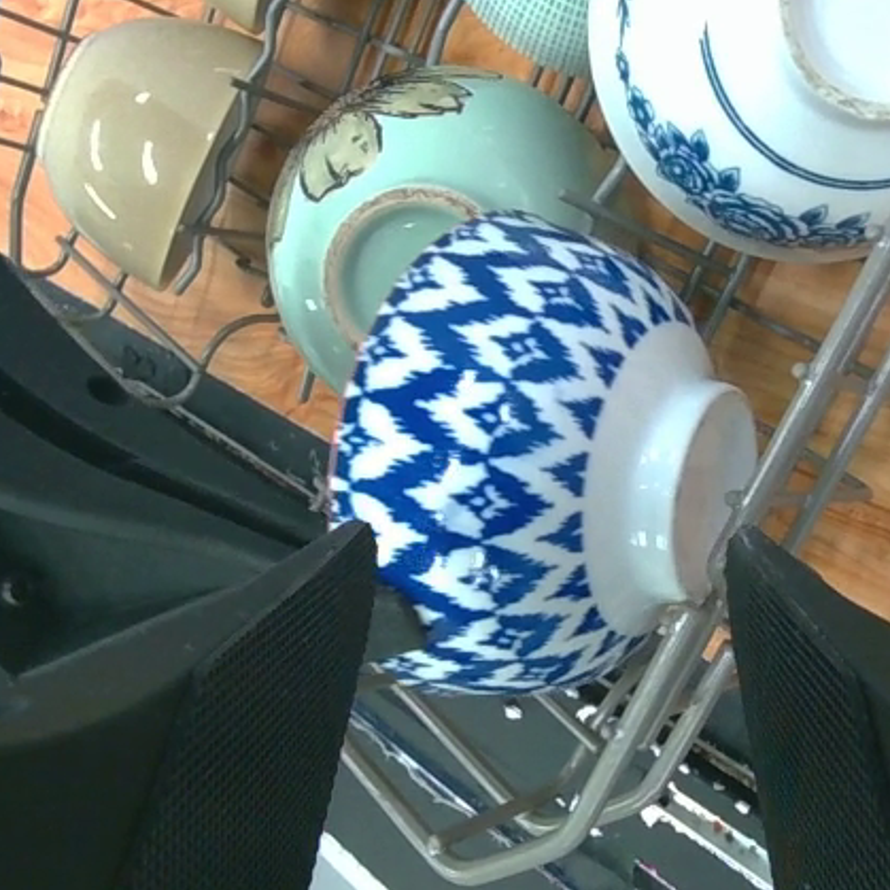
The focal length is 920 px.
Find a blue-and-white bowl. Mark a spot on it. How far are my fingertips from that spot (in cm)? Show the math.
Where the fingertips would meet: pixel (547, 542), depth ≈ 14.9 cm
Blue-and-white bowl: pixel (544, 436), depth ≈ 16.9 cm
Forward = object depth - fingertip depth = 16.9 - 14.9 = 2.0 cm
Right of the fingertips ≈ -0.1 cm
Down from the fingertips ≈ -1.7 cm
Total distance = √(forward² + right² + down²) = √(2.0² + (-0.1)² + (-1.7)²) = 2.6 cm
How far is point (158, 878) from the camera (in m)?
0.07
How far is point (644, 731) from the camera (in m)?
0.19
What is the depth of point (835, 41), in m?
0.18
